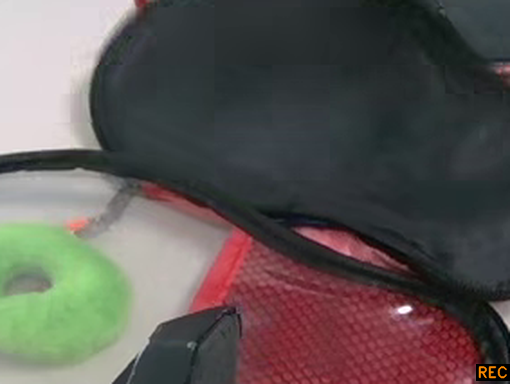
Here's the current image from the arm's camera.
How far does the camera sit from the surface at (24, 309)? Maybe 26.3 centimetres.
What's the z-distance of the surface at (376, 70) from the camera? About 36.5 centimetres from the camera.
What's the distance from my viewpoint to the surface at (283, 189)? It's roughly 31.2 centimetres from the lens.
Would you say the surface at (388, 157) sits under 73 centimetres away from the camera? Yes.
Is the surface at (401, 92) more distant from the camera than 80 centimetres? No.
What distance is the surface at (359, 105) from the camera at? Looks like 35.5 centimetres.
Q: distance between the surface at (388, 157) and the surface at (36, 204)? Best guess: 15.7 centimetres.
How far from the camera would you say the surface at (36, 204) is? About 32.1 centimetres.
